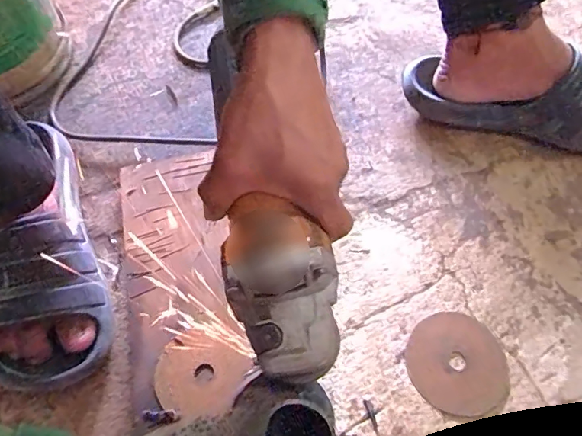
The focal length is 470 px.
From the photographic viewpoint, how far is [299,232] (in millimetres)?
284

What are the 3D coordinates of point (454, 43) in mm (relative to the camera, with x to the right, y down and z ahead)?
(168, -179, 477)

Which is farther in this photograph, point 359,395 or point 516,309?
point 516,309

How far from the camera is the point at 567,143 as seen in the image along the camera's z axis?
50.6 centimetres

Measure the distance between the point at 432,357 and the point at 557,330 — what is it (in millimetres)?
121

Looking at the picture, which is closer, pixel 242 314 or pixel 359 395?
pixel 242 314

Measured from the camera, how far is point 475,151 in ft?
1.73

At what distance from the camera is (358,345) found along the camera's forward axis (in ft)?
1.35

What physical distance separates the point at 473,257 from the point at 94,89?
468 mm

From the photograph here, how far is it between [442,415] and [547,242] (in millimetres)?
211

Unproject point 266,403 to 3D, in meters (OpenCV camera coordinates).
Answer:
(-0.015, 0.116, 0.291)

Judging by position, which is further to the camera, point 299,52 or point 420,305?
point 420,305

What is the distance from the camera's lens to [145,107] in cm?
54.5

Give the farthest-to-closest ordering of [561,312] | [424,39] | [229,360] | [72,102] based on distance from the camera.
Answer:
[424,39] > [72,102] > [561,312] > [229,360]

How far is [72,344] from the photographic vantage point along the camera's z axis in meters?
0.38

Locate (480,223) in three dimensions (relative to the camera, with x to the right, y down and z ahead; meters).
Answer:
(0.195, 0.006, 0.479)

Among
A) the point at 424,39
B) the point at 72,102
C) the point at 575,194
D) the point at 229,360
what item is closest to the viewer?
the point at 229,360

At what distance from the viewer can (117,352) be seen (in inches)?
16.12

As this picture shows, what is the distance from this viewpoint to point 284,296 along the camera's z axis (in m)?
0.29

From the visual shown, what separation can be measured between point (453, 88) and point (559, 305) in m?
0.24

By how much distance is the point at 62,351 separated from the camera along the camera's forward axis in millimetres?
383

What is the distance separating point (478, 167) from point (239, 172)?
0.33 m

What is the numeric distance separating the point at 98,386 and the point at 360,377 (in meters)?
0.22
